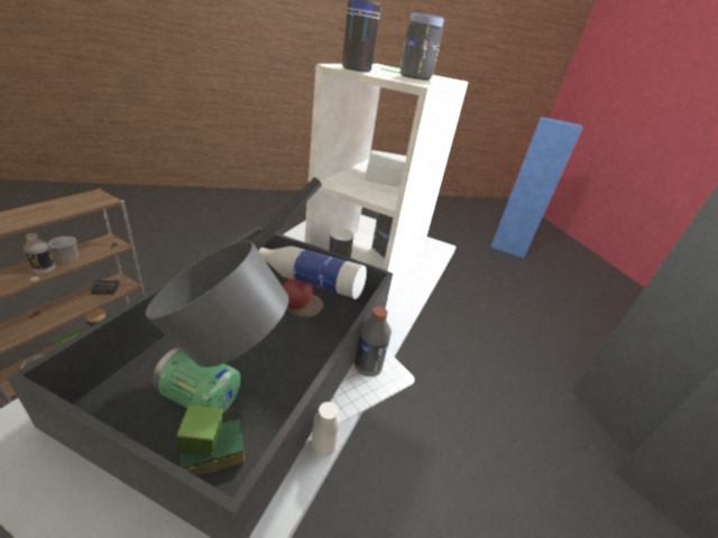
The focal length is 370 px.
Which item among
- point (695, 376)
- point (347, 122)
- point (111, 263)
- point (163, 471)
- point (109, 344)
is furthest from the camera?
point (111, 263)

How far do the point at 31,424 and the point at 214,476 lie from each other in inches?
12.58

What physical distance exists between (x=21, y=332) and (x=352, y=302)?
1295mm

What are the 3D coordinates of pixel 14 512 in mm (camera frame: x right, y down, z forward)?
(-468, 331, 497)

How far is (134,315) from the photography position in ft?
2.277

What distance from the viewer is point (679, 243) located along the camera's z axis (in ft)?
5.015

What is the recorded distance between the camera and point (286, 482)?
578mm

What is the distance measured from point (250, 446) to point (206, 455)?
0.257 ft

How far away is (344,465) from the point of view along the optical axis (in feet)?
5.045

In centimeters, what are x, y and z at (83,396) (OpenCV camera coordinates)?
(-48.6, 22.5, 64.8)

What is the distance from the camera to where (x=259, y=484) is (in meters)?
0.478

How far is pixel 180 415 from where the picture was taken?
644 millimetres

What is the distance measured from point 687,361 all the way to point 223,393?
1819 millimetres

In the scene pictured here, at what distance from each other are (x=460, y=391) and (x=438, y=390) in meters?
0.124

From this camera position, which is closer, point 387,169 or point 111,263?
point 387,169

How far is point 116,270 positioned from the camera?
239.5cm

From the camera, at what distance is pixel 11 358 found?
5.728 feet

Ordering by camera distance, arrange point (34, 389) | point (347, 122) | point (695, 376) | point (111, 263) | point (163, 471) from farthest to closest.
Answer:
point (111, 263) → point (695, 376) → point (347, 122) → point (34, 389) → point (163, 471)

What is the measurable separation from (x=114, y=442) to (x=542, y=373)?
7.248 feet

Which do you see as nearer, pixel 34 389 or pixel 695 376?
pixel 34 389

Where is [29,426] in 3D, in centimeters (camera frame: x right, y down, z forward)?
(-53.4, 25.6, 59.5)

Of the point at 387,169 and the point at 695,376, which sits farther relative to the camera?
the point at 695,376

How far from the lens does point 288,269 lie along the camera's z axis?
84.1 cm
